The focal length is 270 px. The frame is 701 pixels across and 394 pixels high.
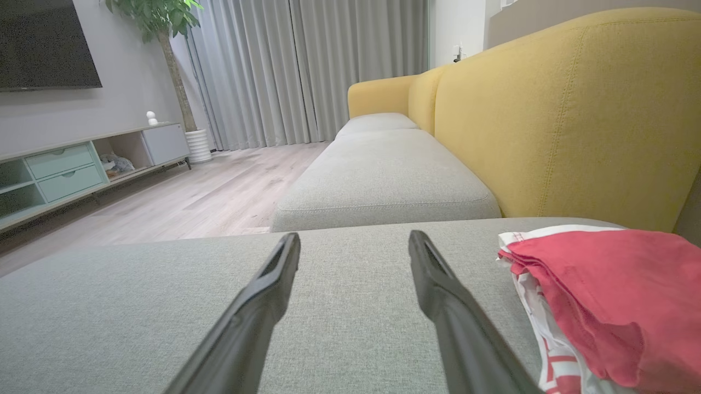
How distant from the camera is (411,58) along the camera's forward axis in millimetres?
3199

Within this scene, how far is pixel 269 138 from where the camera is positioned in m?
3.708

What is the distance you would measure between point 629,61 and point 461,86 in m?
0.627

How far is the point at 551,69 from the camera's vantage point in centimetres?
47.2

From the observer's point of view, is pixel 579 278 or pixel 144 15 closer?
pixel 579 278

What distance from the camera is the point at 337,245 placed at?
381 mm

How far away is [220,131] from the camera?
3.702 m

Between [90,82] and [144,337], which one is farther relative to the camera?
[90,82]

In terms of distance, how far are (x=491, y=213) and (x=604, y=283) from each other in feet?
1.561

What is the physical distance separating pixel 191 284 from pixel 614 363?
382 millimetres

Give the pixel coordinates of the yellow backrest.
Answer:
(558,110)

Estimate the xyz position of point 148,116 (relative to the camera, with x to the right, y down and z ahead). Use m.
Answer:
(-1.953, -0.986, 2.543)

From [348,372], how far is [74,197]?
7.882ft

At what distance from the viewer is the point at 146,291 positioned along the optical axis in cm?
32.0

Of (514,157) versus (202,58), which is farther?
(202,58)

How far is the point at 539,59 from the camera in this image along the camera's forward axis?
0.506 m

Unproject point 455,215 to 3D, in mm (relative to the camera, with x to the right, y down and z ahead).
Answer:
(235, -7, 608)

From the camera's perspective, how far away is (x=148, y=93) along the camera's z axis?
2684mm
